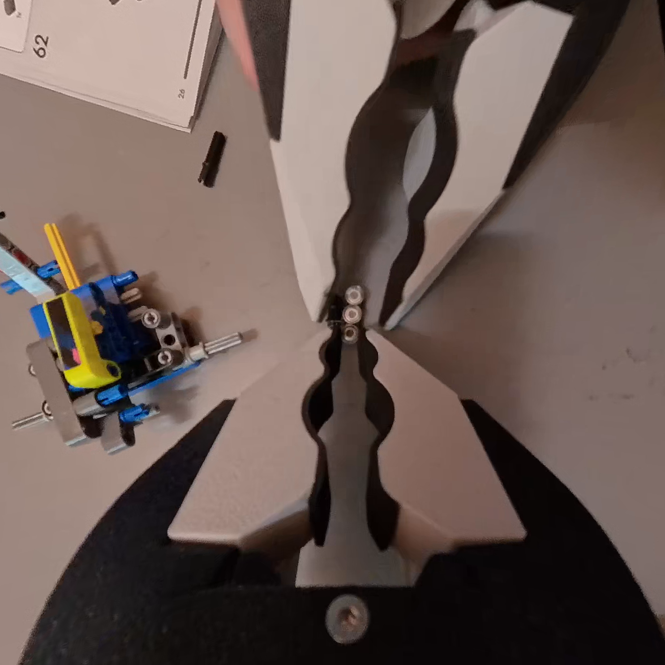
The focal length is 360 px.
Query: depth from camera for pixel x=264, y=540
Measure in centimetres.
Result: 6.2 centimetres
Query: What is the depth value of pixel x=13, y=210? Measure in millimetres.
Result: 179 millimetres
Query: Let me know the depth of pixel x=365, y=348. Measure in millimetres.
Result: 123 millimetres
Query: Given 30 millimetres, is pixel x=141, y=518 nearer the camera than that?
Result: nope
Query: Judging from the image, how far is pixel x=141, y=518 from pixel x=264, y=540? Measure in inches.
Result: 0.9 inches
